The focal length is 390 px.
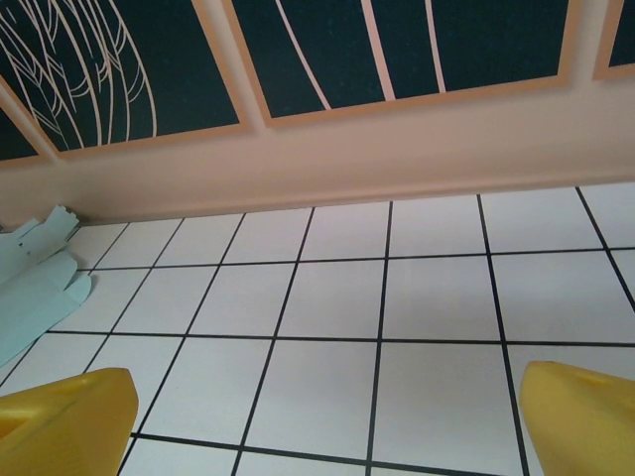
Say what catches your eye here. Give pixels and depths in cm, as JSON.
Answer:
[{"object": "box", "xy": [34, 282], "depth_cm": 54.5}]

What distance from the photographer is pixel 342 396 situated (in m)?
0.314

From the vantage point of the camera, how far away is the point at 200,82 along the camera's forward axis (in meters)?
0.464

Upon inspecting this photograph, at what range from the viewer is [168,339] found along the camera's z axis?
40.4 cm

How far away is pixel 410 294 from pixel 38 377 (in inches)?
15.60

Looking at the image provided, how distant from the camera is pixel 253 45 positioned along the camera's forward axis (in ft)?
1.382

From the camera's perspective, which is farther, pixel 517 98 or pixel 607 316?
pixel 517 98

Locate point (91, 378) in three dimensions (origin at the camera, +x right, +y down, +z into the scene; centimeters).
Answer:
(-4.8, 2.9, 8.3)

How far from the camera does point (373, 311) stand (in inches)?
14.45

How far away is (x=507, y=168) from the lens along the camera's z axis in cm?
45.0

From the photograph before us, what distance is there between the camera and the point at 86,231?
615 mm

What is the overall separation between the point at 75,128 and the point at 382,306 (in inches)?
19.35

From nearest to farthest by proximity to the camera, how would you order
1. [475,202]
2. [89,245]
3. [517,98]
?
[517,98] < [475,202] < [89,245]

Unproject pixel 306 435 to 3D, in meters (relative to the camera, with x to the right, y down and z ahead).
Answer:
(-0.008, 0.147, 0.297)

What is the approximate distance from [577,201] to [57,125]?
66.9 cm

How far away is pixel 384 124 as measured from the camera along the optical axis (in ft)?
1.483

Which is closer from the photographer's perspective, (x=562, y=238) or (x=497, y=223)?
(x=562, y=238)

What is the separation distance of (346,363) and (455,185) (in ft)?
0.864
